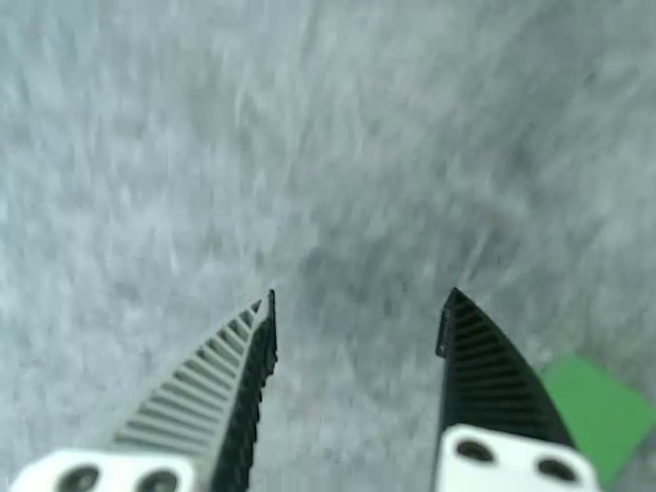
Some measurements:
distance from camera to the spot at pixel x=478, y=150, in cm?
13.2 cm
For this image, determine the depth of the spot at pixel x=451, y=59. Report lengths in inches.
5.0 in
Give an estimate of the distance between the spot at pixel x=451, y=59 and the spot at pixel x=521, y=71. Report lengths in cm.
2.0 cm
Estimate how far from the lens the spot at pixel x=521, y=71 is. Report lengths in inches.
5.0 in
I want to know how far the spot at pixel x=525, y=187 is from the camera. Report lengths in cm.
13.4 cm
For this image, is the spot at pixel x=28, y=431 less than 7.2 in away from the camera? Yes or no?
Yes
